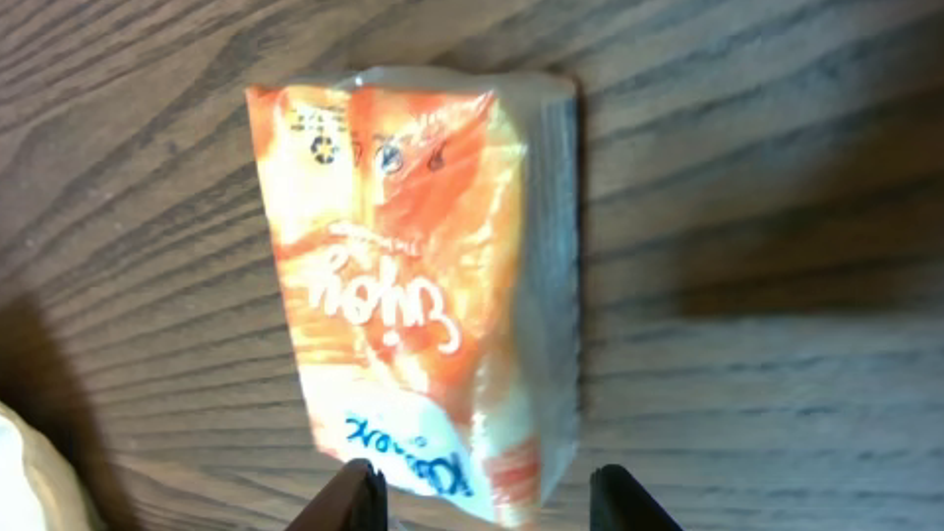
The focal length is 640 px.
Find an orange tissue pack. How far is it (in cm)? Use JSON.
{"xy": [415, 156], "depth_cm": 9.5}
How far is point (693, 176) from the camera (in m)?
0.103
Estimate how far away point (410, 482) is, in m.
0.117
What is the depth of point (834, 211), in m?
0.095
